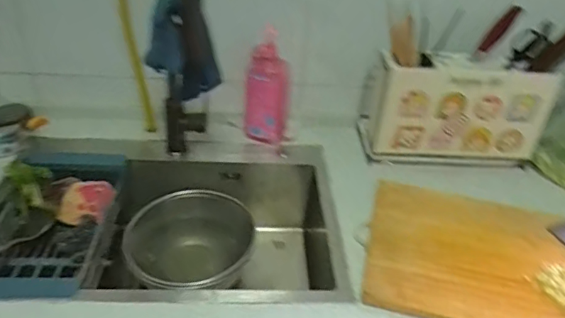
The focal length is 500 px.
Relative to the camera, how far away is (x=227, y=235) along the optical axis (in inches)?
42.74

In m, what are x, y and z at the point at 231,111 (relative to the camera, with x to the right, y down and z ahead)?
(-0.119, -0.113, 1.169)

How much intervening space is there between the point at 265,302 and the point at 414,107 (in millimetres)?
504

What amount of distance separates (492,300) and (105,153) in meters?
0.806

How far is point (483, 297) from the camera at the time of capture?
79.3 cm

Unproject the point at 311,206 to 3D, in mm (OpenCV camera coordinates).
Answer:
(69, 112, 1158)

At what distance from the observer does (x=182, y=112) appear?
1.004 m

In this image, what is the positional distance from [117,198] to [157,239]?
4.62 inches

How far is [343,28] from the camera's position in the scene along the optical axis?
1.110m

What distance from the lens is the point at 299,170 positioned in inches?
43.75

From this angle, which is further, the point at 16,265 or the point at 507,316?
the point at 16,265

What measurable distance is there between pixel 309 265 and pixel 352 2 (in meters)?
0.607

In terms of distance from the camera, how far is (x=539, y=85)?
38.68 inches

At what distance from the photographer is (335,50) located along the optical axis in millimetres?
1125

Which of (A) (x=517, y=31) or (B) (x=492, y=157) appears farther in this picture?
(B) (x=492, y=157)

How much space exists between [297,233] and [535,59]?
24.77 inches

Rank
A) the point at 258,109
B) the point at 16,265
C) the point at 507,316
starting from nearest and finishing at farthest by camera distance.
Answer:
the point at 507,316 < the point at 16,265 < the point at 258,109

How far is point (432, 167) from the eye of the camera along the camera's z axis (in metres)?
1.095

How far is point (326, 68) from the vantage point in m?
1.137

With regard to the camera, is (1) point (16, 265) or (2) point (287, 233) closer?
(1) point (16, 265)

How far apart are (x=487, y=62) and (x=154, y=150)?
745 mm

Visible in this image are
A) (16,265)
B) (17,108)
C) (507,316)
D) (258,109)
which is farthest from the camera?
(258,109)

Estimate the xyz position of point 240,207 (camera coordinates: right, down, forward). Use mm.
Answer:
(-96, 110, 1128)
